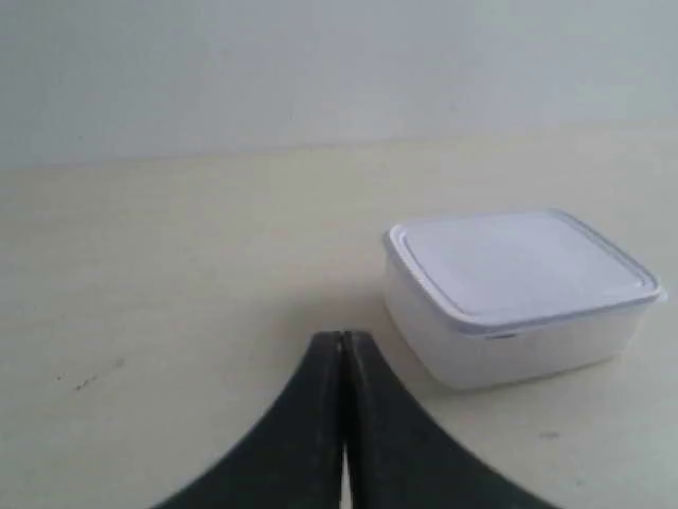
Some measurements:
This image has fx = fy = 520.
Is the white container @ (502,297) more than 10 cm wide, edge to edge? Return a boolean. True
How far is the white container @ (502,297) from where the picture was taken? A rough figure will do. I'd say 35 cm.
